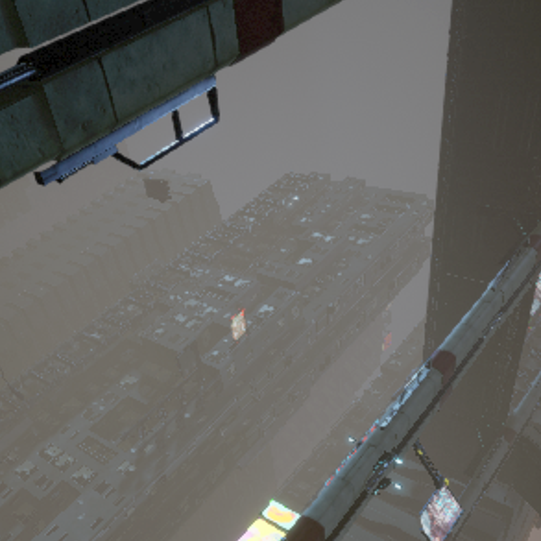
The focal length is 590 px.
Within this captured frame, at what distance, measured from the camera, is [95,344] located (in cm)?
6759

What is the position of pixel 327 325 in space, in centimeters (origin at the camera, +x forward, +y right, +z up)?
(7367, 649, -724)

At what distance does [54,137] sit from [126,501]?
49.8 m

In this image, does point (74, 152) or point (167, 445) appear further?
point (167, 445)

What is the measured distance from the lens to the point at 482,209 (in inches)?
1336

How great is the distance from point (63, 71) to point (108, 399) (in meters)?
59.7

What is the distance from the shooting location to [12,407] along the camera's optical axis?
5939 centimetres

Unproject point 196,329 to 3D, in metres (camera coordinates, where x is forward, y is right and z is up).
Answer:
(66.42, -8.60, -6.96)

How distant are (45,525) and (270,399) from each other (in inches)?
1132

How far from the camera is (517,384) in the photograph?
5483 cm

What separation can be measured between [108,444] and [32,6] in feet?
183

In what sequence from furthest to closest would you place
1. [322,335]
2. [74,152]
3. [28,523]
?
[322,335]
[28,523]
[74,152]

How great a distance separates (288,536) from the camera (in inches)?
670

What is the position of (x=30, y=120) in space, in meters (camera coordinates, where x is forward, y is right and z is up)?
(6.79, -2.76, 1.66)

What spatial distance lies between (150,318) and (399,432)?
54.6 meters

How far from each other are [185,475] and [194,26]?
5714 centimetres

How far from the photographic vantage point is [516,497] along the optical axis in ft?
148

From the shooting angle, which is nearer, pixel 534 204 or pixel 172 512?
pixel 534 204

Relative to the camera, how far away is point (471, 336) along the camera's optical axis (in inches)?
955

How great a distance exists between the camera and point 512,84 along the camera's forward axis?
31.1 m

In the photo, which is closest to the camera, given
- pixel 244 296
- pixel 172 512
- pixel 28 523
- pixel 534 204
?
pixel 534 204

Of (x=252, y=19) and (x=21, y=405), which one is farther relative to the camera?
(x=21, y=405)

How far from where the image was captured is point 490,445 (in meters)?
39.4
